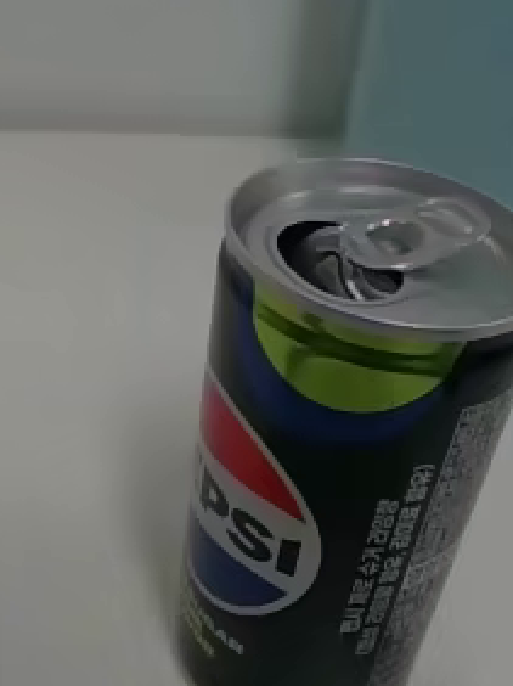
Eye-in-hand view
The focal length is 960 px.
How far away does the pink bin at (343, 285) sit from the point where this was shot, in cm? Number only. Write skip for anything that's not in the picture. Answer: skip
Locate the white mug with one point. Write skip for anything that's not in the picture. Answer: skip
Roughly how far is the small dark aluminum can at (363, 453) from the spot at (339, 83) in the actual scene, in cm? Number only. Write skip for anything that's not in the picture. Answer: 31.7
I want to know how far the spot at (424, 383) is from the spot at (74, 388). I need it in cm. Number only. Answer: 15.8
Estimate how far from the lens the spot at (98, 169) is. I need it in cm. Number only. Answer: 38.8
